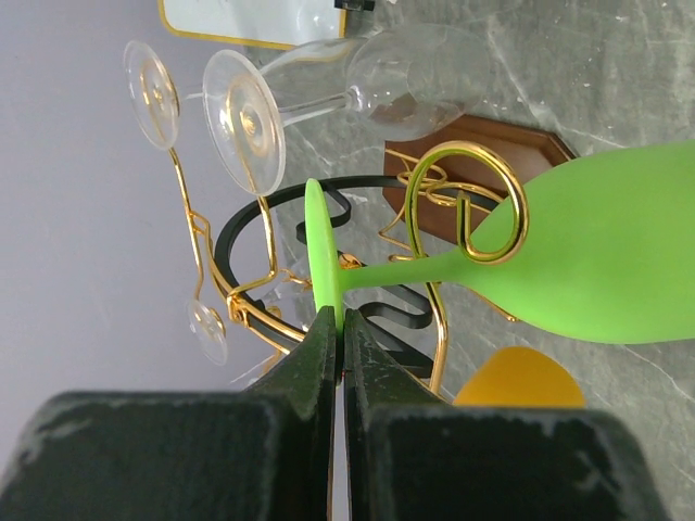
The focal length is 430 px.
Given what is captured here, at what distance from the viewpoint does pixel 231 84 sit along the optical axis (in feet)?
0.661

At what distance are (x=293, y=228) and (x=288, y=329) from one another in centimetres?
49.4

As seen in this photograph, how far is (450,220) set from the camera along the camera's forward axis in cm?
45.6

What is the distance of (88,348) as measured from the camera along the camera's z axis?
1.873 ft

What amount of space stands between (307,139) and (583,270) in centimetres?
50.7

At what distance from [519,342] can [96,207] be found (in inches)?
21.37

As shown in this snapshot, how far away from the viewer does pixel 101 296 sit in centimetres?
56.8

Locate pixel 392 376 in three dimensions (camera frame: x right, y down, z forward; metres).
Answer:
(0.009, 0.023, 0.086)

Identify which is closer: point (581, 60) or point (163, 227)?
point (581, 60)

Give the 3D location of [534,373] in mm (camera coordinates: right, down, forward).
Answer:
(134, 79, 300)

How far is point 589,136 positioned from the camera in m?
0.345

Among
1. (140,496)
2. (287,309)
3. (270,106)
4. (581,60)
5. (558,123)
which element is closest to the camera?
(140,496)

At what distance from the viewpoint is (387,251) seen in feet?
1.872

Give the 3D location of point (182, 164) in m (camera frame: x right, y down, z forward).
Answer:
(-0.234, -0.141, 0.605)

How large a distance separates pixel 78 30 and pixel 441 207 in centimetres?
46.0

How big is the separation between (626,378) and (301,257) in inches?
19.32

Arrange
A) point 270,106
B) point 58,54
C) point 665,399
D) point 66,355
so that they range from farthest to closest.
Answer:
point 66,355 > point 58,54 > point 665,399 > point 270,106

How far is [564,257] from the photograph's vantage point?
0.145 meters

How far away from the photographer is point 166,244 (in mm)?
616

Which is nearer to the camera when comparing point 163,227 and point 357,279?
point 357,279

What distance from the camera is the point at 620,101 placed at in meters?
0.320

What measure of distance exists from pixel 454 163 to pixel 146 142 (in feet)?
1.329

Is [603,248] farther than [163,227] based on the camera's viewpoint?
No
